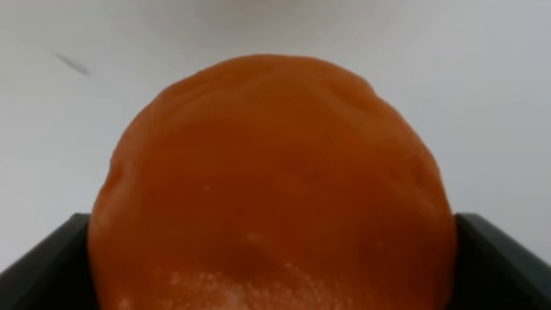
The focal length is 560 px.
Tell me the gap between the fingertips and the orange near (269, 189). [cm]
4
